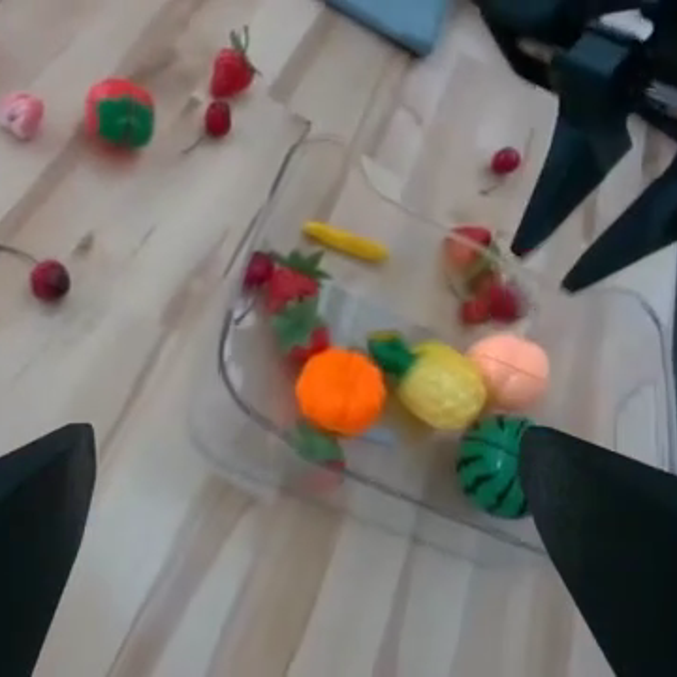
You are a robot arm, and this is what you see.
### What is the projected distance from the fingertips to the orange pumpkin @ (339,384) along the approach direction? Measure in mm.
224 mm

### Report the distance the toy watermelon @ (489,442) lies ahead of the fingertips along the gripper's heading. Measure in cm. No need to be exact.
22 cm

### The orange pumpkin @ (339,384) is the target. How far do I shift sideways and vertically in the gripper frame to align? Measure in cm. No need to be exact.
Right 4 cm and down 8 cm

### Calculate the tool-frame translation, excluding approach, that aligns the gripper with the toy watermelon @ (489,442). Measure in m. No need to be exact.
Right 0.13 m and down 0.12 m

